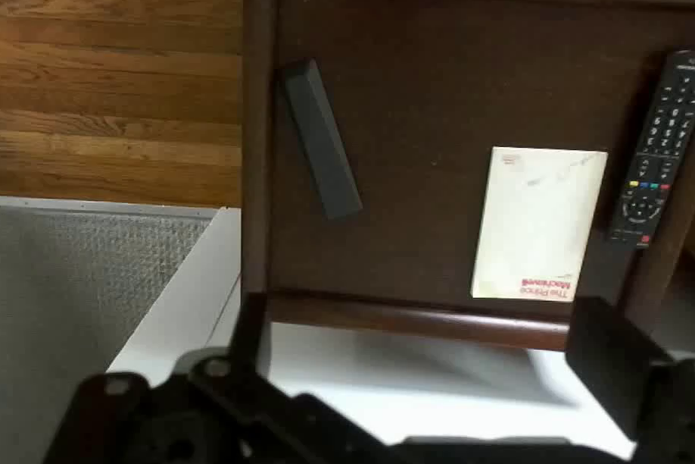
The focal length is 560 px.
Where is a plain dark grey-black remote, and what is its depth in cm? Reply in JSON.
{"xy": [688, 71], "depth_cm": 54.7}
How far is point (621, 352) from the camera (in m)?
0.13
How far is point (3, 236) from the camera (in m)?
1.51
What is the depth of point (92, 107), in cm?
134.2
